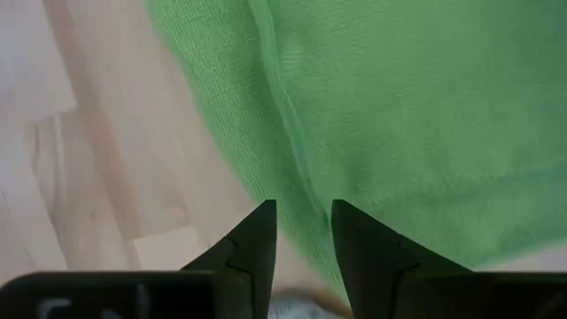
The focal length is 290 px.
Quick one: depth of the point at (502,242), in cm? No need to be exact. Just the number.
12
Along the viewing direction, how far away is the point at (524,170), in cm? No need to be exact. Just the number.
12
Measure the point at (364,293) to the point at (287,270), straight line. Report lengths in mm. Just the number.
73
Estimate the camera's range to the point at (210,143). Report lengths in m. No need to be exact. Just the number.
0.14
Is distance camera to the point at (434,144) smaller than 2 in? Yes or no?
no
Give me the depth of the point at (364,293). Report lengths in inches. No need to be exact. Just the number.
3
